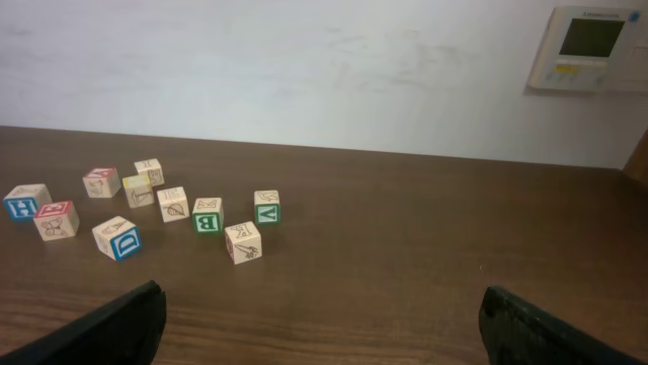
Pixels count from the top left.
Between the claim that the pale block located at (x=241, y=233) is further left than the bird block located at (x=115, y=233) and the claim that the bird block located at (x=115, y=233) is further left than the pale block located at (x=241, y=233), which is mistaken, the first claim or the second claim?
the first claim

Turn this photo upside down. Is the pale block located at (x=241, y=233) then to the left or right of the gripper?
right

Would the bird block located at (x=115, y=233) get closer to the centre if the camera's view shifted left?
yes

